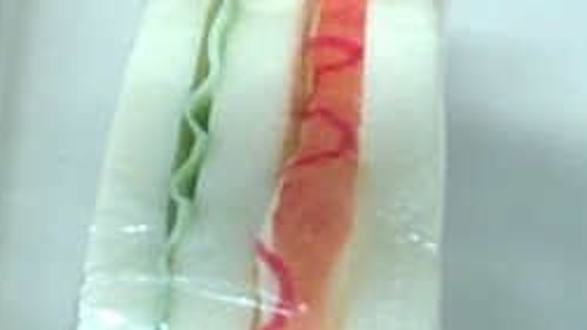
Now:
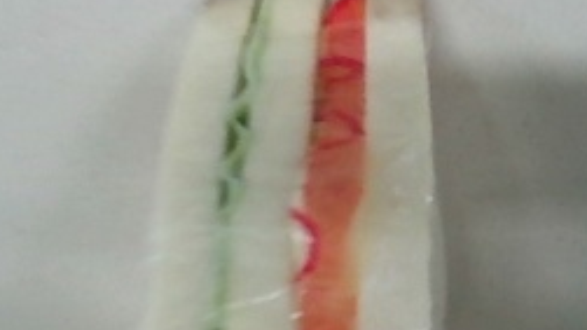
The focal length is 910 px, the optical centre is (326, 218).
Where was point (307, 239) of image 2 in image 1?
moved
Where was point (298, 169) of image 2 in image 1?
moved
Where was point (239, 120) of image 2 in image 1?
moved
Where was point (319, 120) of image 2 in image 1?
moved
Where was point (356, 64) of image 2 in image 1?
moved
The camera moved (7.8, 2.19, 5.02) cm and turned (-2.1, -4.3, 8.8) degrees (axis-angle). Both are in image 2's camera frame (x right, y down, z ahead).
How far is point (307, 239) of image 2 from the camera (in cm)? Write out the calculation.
Same point in image 1: it moved, so can't triangulate
Estimated depth ≈ 14.2 cm
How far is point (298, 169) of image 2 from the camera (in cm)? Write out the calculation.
Same point in image 1: it moved, so can't triangulate
Estimated depth ≈ 15.0 cm
